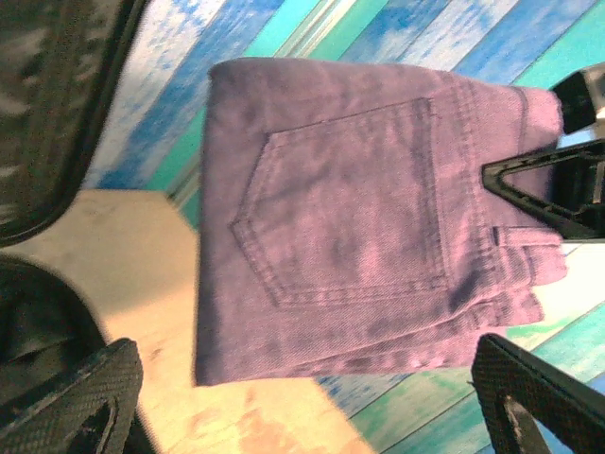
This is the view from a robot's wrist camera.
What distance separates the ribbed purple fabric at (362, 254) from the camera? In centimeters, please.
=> Around 24.5 centimeters
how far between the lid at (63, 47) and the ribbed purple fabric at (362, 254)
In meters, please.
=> Around 0.259 meters
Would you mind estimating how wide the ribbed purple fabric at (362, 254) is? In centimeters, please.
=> Around 24.2 centimeters
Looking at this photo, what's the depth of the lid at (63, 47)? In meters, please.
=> Around 0.263 meters
